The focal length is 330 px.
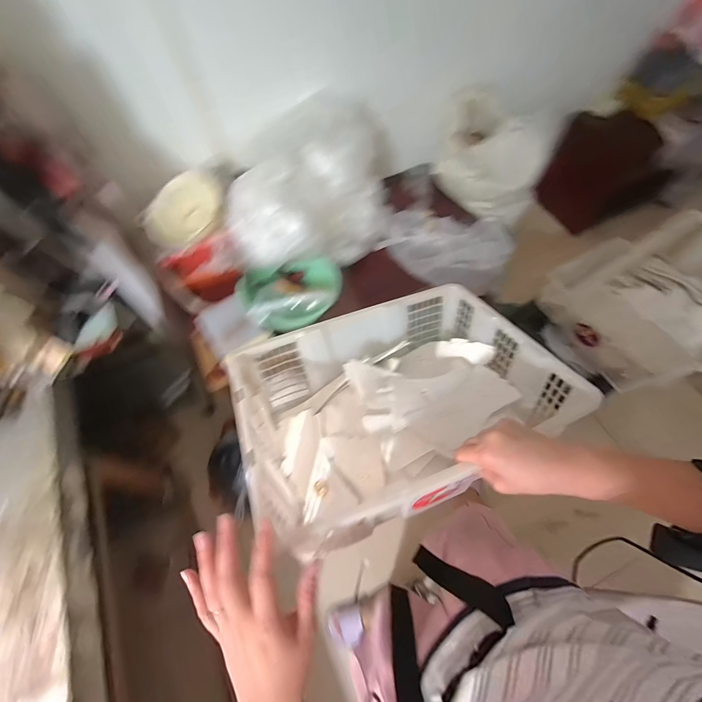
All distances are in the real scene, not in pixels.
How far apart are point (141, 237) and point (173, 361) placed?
1.904 ft

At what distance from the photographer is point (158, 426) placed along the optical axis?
132.6cm

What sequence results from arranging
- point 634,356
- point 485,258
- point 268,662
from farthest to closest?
1. point 485,258
2. point 634,356
3. point 268,662

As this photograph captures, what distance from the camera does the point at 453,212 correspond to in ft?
4.571

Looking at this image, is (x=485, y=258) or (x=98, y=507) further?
(x=485, y=258)

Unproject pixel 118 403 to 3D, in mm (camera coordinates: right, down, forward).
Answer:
(-820, 185, 1150)

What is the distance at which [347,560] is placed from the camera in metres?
1.275

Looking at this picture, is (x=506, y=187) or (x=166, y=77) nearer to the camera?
(x=166, y=77)

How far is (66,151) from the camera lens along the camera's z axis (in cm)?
74.0

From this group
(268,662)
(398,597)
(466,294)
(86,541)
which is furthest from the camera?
(86,541)

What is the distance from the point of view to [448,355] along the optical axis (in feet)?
2.120

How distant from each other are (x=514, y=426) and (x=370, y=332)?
0.343 metres

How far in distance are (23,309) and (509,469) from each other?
1.053m

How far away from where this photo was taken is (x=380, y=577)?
1255 mm

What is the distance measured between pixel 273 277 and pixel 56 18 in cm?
71.4

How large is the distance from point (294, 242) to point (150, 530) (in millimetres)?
1183

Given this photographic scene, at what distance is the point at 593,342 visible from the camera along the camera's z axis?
1089mm

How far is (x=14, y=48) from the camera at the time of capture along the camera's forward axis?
67.7cm

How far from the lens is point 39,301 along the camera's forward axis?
804 millimetres

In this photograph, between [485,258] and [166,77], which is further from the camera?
[485,258]

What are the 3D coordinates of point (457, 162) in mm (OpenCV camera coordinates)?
(422, -745, 1288)

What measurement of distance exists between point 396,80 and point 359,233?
579 millimetres

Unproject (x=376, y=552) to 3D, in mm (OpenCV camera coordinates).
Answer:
(100, 800, 1293)
